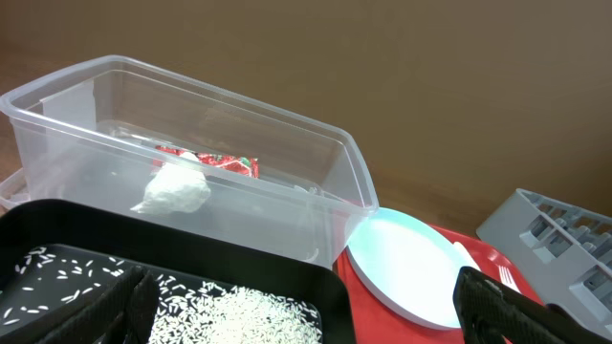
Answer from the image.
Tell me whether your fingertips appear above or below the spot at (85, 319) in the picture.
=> above
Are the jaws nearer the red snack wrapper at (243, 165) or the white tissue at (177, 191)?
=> the white tissue
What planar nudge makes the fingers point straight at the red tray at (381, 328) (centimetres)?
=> 7.3 cm to the right; 19.6 cm down
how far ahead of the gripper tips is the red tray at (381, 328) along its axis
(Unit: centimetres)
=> 13.3 cm
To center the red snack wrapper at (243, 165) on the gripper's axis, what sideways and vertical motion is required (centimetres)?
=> 8.6 cm to the left; 10.3 cm down
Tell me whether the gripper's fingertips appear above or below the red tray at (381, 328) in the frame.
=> above
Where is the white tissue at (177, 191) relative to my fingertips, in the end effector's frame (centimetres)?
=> 10.7 cm to the left; 5.5 cm down; 15.3 cm forward
